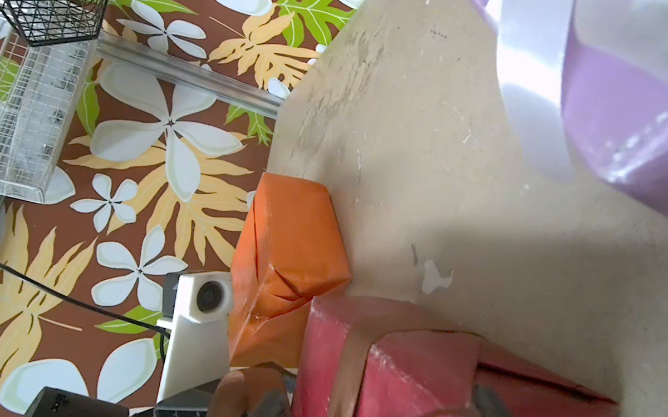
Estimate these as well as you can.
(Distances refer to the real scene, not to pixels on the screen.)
The point at 588,71 and the point at 131,35 sit about 81.9 centimeters from each other.
As for the point at 503,149 and the point at 187,147, the farther away is the point at 187,147.
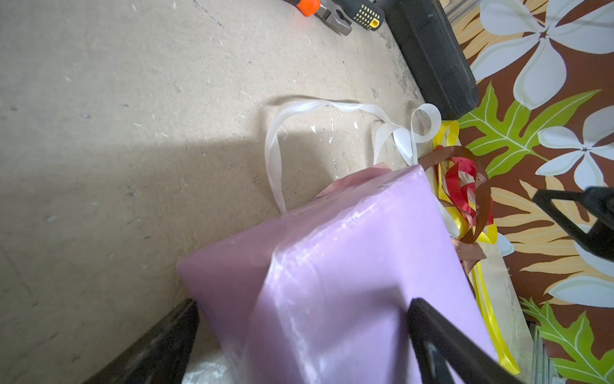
The point at 375,235 and the point at 349,45 sit about 28.9 centimeters from each other.
As for the point at 332,104 and the point at 349,45, the farther away is the point at 349,45.
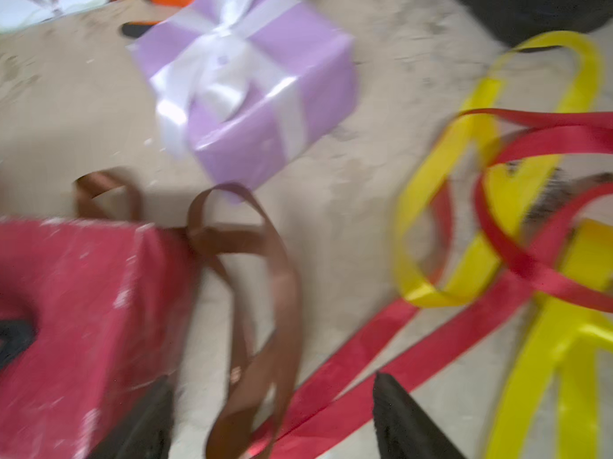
The point at 77,441 and the point at 555,408 sit about 26.7 centimeters from each other.
As for the point at 127,327 and the point at 555,408, the farther away is the point at 555,408.
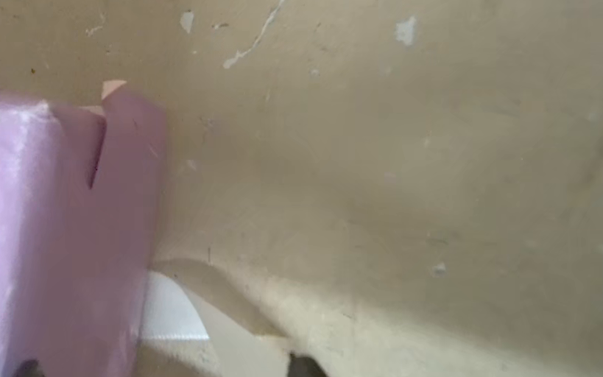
The point at 286,136 and the point at 324,294 sit about 4.6 centimeters from each other.
